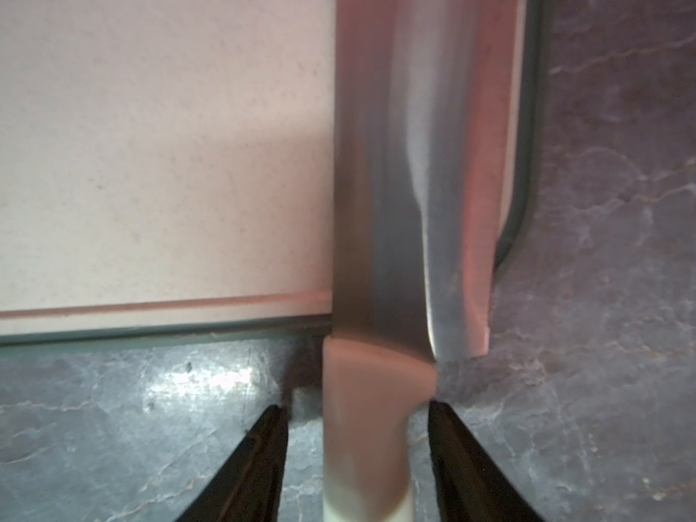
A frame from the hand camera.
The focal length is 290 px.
In the actual world, the point at (121, 305) is how far from the point at (242, 460), in centimetres?
Approx. 5.7 cm.

Tell me the distance from the viewpoint to the point at (172, 165). Report lengths in centimetres.
Approx. 8.3 cm.

What's the camera depth reading for the point at (553, 95), in centimetres?
Approx. 8.5 cm.

Quick one: depth of the point at (242, 460), in centimetres?
Approx. 7.2 cm.

